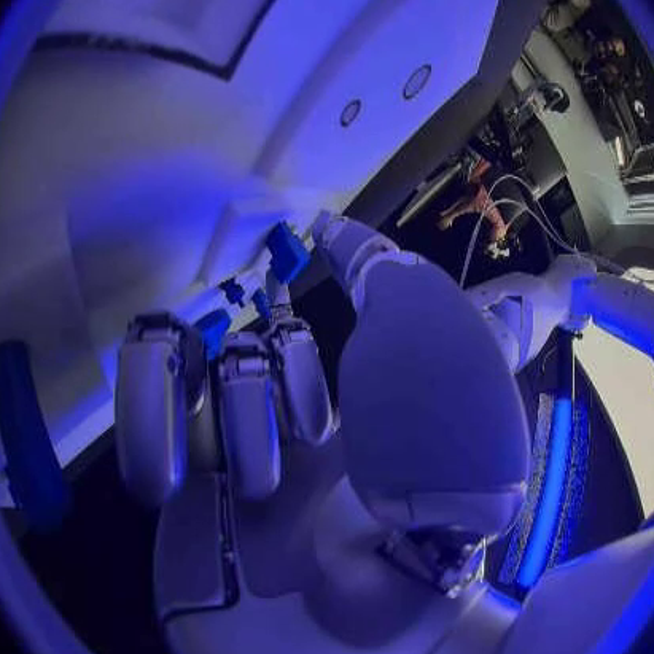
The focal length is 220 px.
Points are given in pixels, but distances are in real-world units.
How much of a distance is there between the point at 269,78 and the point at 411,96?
9.3 centimetres

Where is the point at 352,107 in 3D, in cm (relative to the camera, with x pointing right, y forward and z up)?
(1.1, 7.5, 7.8)

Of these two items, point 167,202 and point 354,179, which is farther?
point 354,179

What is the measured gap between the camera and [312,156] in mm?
92

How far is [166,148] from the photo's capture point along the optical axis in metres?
0.044

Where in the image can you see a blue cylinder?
(24, 433)

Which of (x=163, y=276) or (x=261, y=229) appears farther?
(x=261, y=229)

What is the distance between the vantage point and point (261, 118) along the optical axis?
0.060 m

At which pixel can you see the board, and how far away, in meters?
[169,121], 0.038 meters

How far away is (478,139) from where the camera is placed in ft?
1.228

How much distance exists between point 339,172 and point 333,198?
0.103 ft

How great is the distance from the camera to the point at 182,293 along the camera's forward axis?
4.41 inches

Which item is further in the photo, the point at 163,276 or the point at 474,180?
the point at 474,180

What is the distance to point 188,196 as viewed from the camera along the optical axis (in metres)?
0.064

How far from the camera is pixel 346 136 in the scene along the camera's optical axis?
9.3 centimetres

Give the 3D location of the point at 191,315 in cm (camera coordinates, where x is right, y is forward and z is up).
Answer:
(-10.3, 14.5, 0.6)

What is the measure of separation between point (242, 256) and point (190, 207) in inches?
2.23

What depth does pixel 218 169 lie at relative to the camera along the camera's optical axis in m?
0.066

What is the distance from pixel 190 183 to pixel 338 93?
2.43 inches
